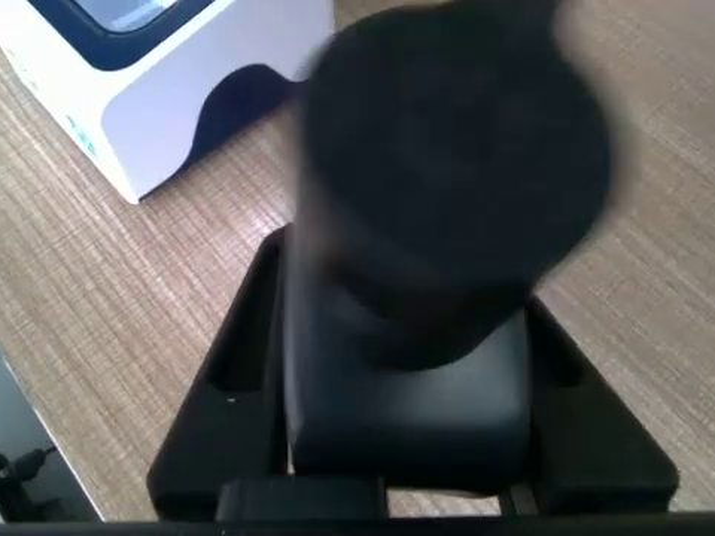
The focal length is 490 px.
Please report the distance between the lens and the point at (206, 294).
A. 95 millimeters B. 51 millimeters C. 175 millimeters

C

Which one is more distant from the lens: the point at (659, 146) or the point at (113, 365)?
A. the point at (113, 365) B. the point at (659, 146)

B

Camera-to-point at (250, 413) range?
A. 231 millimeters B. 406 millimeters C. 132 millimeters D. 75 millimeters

D

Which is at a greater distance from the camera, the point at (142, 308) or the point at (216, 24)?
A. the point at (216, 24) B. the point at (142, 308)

B

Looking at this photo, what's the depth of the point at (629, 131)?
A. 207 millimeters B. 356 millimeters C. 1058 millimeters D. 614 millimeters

A

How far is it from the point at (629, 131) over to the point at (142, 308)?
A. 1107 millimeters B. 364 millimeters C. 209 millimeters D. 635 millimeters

C

